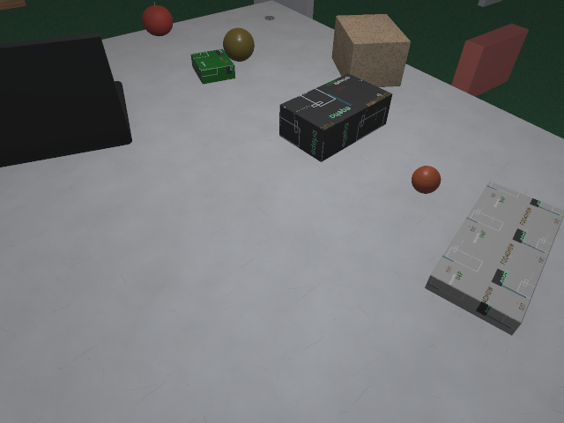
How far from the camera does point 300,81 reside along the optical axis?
0.84m

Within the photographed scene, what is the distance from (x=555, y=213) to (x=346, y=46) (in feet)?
1.56

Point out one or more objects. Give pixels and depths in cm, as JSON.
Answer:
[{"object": "box", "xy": [370, 48], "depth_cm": 76.8}, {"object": "ball", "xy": [426, 179], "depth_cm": 57.4}]

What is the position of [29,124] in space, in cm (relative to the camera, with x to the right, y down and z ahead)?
(-35.4, -12.2, 58.4)

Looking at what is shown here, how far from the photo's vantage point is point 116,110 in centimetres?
61.3

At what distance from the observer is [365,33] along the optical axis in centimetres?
79.4

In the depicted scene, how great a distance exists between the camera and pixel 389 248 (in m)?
0.53

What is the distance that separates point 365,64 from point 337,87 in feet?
0.43

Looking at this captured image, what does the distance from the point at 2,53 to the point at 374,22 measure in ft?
2.13

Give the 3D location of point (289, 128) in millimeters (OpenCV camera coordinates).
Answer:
(12, -134, 669)

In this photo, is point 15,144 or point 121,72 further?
point 121,72

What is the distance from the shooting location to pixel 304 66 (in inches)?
34.99

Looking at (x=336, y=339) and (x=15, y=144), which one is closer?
(x=336, y=339)

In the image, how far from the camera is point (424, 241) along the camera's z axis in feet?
1.75

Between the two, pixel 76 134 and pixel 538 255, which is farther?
pixel 76 134

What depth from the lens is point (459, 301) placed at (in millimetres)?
460

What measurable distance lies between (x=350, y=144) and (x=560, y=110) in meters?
1.94

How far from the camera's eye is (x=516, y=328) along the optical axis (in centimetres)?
43.0
